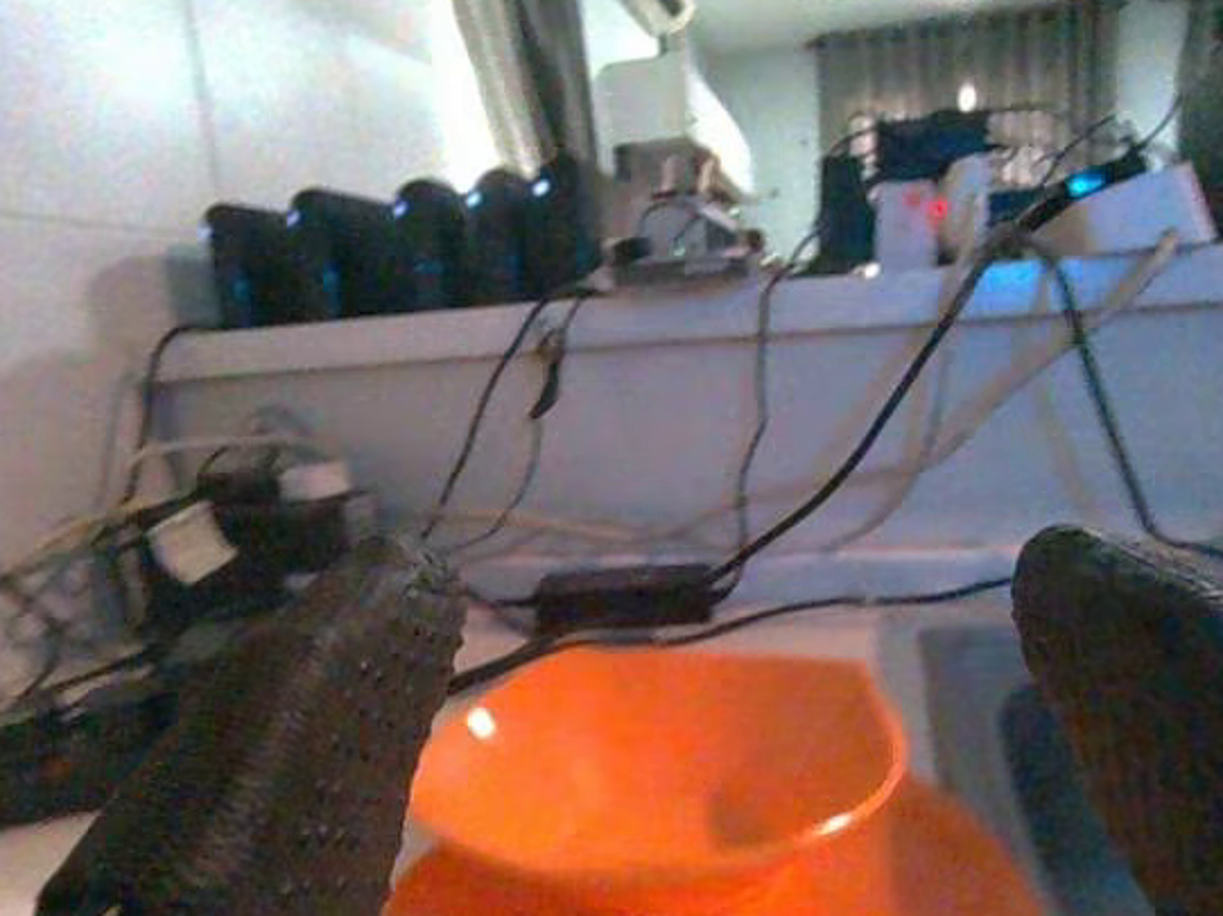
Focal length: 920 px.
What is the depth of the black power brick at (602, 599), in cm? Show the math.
Actual size ≈ 13.4 cm
Edge pixels: (532, 605), (712, 591)
Size in pixels = √((712 - 532)² + (605 - 591)²) = 181 px
Distance from the camera = focal length · actual size / size in pixels = 920 · 13.4 / 181 = 68.1 cm
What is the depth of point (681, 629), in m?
0.656
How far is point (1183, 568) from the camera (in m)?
0.077
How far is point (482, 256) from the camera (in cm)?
76.1
